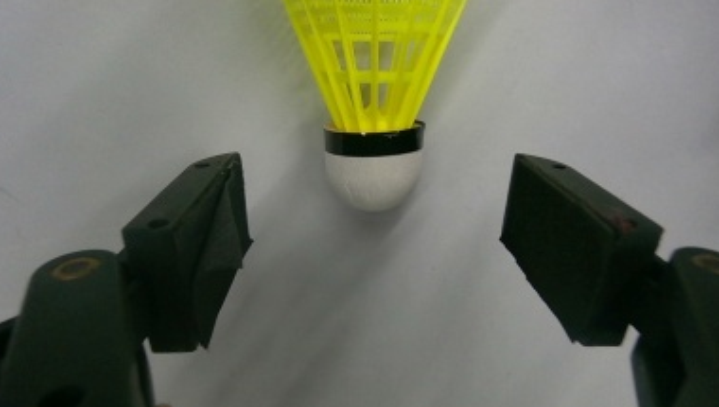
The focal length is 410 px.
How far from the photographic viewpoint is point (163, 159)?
11.5cm

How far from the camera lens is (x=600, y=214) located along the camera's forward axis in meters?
0.073

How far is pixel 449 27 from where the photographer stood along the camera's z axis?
96 millimetres

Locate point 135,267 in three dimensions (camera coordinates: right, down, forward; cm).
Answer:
(-3.8, 1.1, 6.9)

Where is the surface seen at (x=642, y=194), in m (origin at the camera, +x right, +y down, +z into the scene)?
(0.105, -0.003, 0.152)

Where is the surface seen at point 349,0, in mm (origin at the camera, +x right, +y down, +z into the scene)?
(-2, -42, 86)

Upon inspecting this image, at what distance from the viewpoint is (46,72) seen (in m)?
0.107

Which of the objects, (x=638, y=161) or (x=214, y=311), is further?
(x=638, y=161)

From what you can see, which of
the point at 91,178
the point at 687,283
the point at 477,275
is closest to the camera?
the point at 687,283

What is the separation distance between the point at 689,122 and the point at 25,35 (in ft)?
0.713

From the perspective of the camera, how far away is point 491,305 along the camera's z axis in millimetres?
140

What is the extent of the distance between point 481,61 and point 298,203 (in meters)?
0.075

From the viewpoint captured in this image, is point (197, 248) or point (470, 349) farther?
point (470, 349)

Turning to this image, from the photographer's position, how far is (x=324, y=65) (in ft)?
0.308

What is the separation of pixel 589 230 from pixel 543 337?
0.086m

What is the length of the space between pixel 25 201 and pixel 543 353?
0.550ft

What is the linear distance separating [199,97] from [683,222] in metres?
0.178

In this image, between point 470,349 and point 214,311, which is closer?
point 214,311

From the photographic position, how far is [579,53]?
14.3cm

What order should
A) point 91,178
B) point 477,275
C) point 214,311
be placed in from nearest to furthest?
point 214,311
point 91,178
point 477,275

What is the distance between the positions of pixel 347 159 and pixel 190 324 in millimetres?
51

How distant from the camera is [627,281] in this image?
2.80 inches

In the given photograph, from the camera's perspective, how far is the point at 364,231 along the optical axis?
0.129 metres
